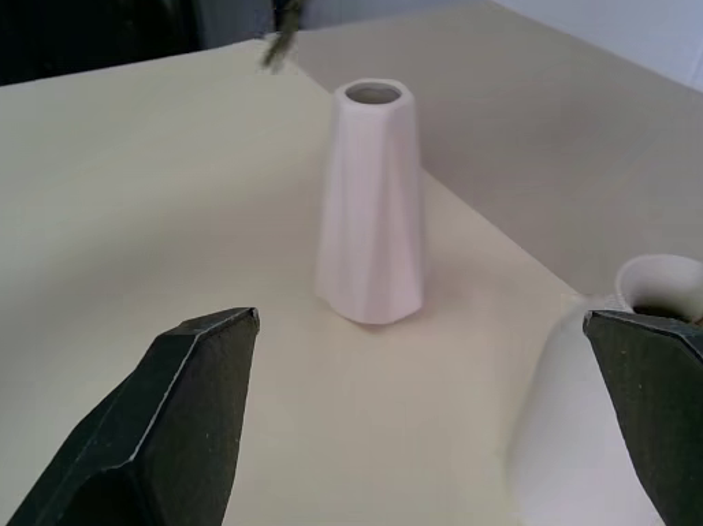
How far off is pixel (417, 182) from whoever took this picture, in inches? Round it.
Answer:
12
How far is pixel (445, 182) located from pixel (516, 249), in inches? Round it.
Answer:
4
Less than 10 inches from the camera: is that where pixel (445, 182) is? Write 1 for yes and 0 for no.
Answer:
0
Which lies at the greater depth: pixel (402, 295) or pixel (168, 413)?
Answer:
pixel (402, 295)
